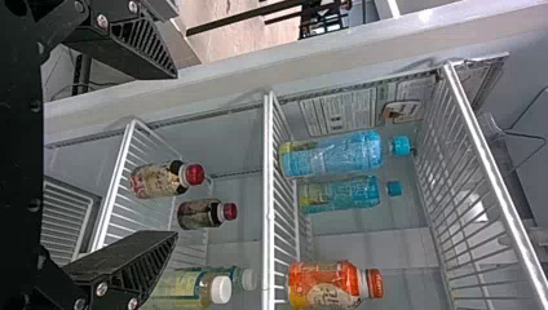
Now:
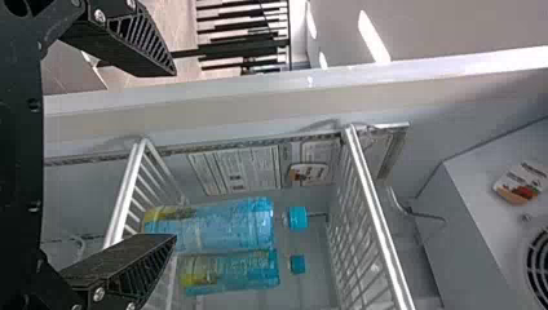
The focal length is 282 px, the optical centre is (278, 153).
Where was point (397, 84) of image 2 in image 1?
[499, 16]
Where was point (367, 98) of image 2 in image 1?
[466, 34]
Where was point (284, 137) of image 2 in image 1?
[384, 79]
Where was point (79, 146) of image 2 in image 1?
[220, 102]
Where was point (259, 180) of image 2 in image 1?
[355, 120]
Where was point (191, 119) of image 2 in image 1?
[306, 71]
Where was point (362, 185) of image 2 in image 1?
[462, 112]
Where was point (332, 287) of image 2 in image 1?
[422, 210]
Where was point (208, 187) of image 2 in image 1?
[312, 129]
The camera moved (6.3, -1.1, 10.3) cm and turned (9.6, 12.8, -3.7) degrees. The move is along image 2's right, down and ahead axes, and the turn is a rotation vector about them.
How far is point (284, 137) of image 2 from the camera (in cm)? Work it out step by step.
Same point in image 1: (384, 79)
Lens distortion: small
With the camera's turn undone = (384, 79) rotated by (-9.6, -12.8, 3.7) degrees = (317, 135)
Parallax in x = 317 − 284 = 33 px
Pixels from centre = 317 − 278 = 39 px
Depth = (focal length × move right − pixels from centre × move ahead) ÷ parallax = (282 × 6.3 − 39 × 10.3) ÷ 33 = (1776.6 − 401.7) ÷ 33 = 1374.9 ÷ 33 = 41.7 cm
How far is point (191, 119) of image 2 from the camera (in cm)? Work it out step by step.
Same point in image 1: (306, 71)
Lens distortion: small
With the camera's turn undone = (306, 71) rotated by (-9.6, -12.8, 3.7) degrees = (246, 120)
Parallax in x = 246 − 191 = 55 px
Pixels from centre = 246 − 278 = -32 px
Depth = (focal length × move right − pixels from centre × move ahead) ÷ parallax = (282 × 6.3 − (-32) × 10.3) ÷ 55 = (1776.6 − (-329.6)) ÷ 55 = 2106.2 ÷ 55 = 38.3 cm
